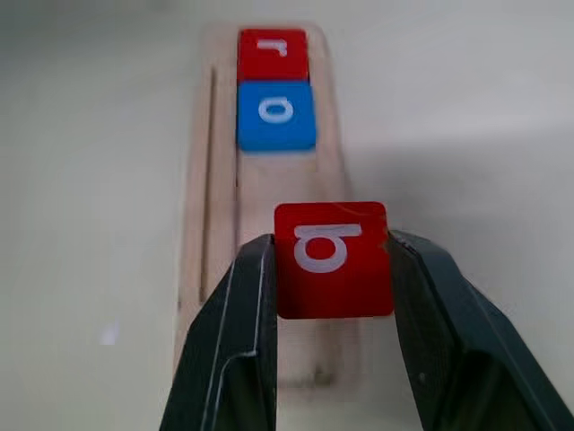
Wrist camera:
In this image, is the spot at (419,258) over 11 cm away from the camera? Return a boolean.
false
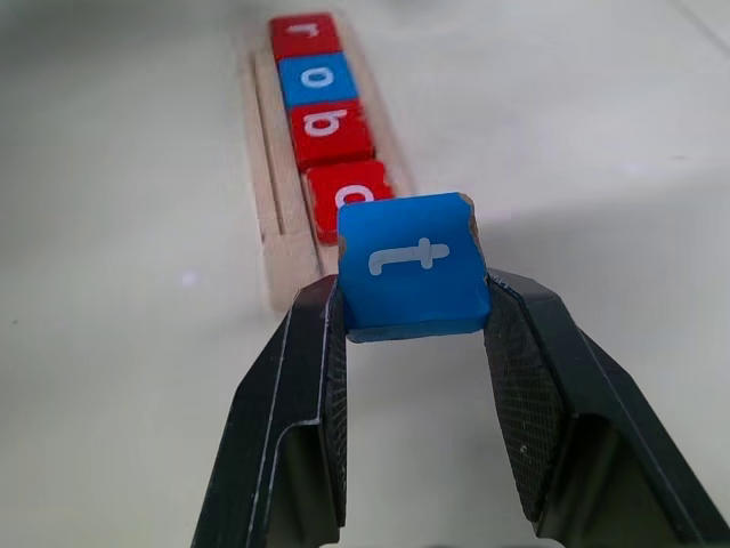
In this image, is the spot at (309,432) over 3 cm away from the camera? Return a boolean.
true
